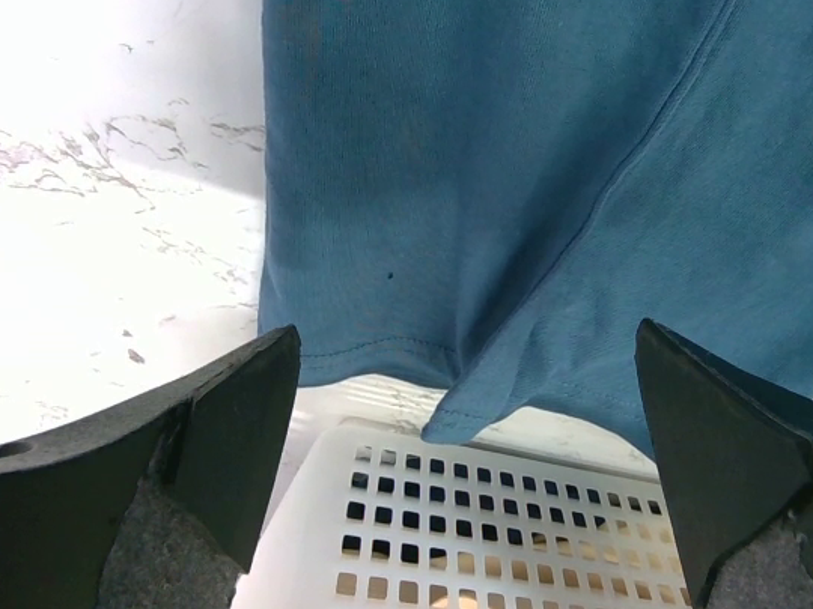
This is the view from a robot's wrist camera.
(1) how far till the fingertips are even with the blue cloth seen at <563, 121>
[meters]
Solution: about 0.041 meters
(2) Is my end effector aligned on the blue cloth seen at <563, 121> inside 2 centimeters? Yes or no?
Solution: no
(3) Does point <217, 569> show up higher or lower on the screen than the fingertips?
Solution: lower
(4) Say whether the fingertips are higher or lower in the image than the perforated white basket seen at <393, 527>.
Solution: higher
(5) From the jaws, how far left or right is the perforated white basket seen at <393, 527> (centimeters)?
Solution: left by 2.7 centimeters
